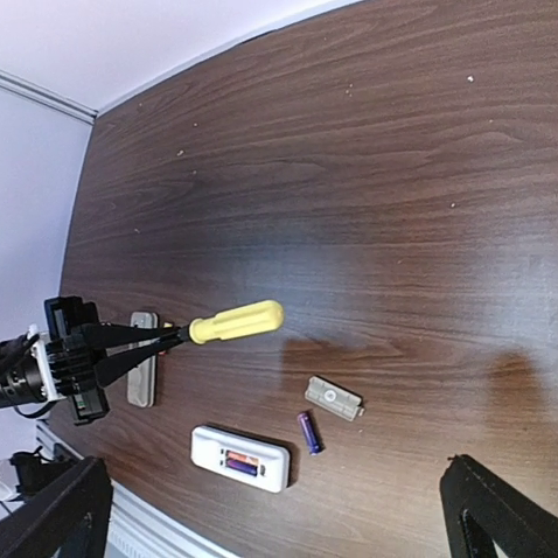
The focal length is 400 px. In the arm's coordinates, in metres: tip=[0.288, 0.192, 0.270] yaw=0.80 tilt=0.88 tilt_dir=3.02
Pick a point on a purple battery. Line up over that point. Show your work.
Purple battery: at (309, 434)
Where the gripper would land: (459, 400)
Gap right in the image ≈ -0.143 m
Gap up in the image ≈ -0.030 m
Image right, in the arm's axes = (cos(yaw), sin(yaw)) = (cos(0.80), sin(0.80)) = (0.697, 0.717)
Image up, in the arm's axes = (-sin(yaw), cos(yaw)) = (-0.717, 0.697)
Move = gap right × image right + gap up × image up = -0.143 × (0.697, 0.717) + (-0.030) × (-0.717, 0.697) = (-0.078, -0.123) m
Target = tip + move = (0.288, 0.192) + (-0.078, -0.123) = (0.210, 0.069) m
Distance to move = √((-0.078)² + (-0.123)²) = 0.146 m
Lined up to begin with (within 0.02 m)? 0.146 ≥ 0.02, so no
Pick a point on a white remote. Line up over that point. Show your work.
White remote: at (256, 464)
Where the gripper would land: (459, 400)
Gap right in the image ≈ -0.202 m
Gap up in the image ≈ -0.065 m
Image right, in the arm's axes = (cos(yaw), sin(yaw)) = (cos(0.80), sin(0.80)) = (0.697, 0.717)
Image up, in the arm's axes = (-sin(yaw), cos(yaw)) = (-0.717, 0.697)
Move = gap right × image right + gap up × image up = -0.202 × (0.697, 0.717) + (-0.065) × (-0.717, 0.697) = (-0.094, -0.190) m
Target = tip + move = (0.288, 0.192) + (-0.094, -0.190) = (0.194, 0.002) m
Distance to move = √((-0.094)² + (-0.190)²) = 0.212 m
Lined up to begin with (within 0.02 m)? 0.212 ≥ 0.02, so no
